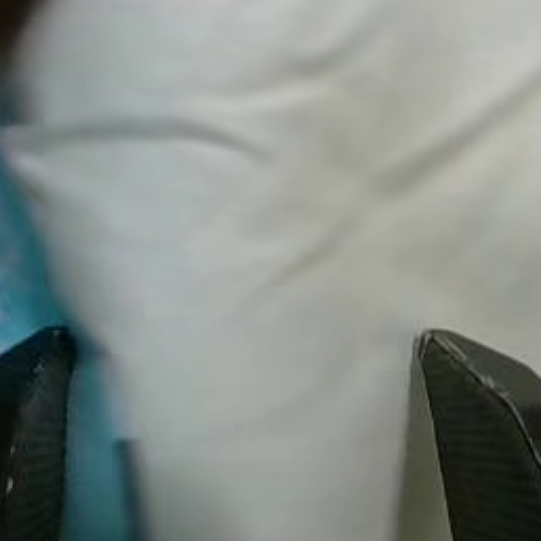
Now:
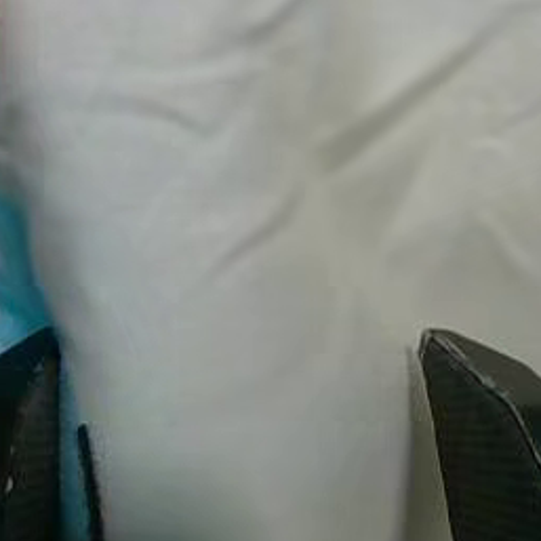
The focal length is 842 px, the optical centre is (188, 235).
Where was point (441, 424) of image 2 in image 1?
on the gripper
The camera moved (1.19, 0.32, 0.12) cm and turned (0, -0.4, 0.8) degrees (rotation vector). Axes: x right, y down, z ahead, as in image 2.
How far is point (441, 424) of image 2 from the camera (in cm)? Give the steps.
In image 1: it moves with the camera, so can't triangulate
Depth ~ 10.4 cm
